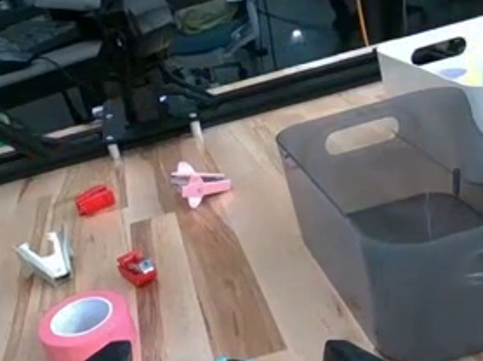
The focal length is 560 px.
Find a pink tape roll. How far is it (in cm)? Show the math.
Location: (89, 323)
Edges: (42, 345), (129, 309)
Span in the image = sqrt((129 - 42)^2 + (345 - 309)^2) = 94 px
Actual span: about 6.0 cm
Distance = focal length * actual span / span in the image = 560 * 6.0 / 94 = 35.7 cm
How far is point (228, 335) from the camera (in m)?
0.360
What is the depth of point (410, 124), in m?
0.421
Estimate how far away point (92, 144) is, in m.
0.733
